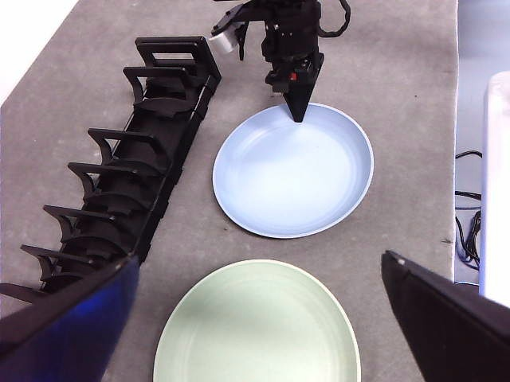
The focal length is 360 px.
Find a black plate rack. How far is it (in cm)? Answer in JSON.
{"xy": [135, 158], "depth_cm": 51.3}
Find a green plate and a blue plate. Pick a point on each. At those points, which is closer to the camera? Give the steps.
Green plate: pixel (255, 327), depth ~ 38.0 cm
Blue plate: pixel (291, 170), depth ~ 46.5 cm
Compare the depths: 38.0 < 46.5
Closer: green plate
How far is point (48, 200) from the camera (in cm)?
54.1
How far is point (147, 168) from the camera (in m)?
0.485
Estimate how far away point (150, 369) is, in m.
0.390
